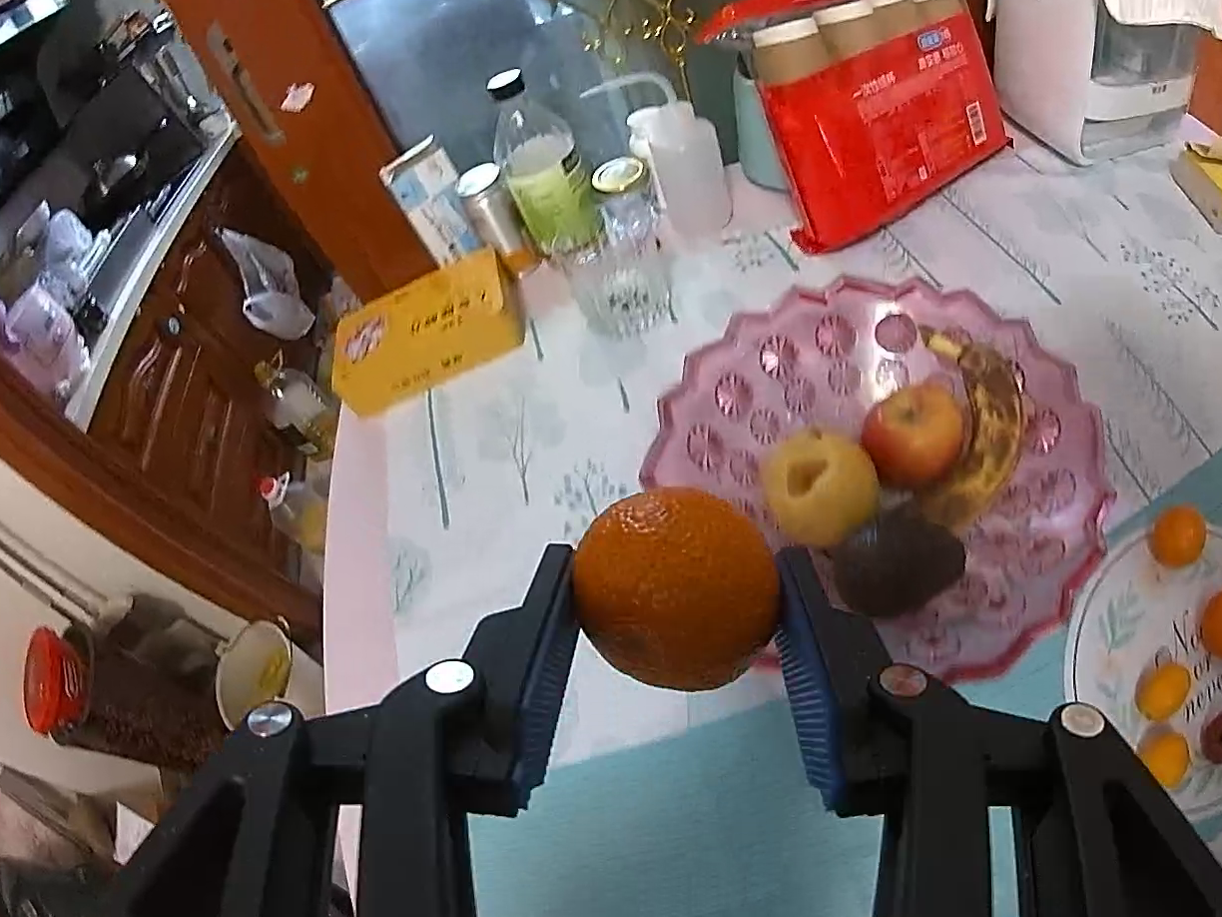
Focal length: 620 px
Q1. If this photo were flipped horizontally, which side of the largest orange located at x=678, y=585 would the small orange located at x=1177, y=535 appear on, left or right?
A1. left

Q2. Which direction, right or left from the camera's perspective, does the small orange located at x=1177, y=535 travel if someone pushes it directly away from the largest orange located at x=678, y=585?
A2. right

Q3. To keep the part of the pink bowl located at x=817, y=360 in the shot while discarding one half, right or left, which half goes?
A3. left

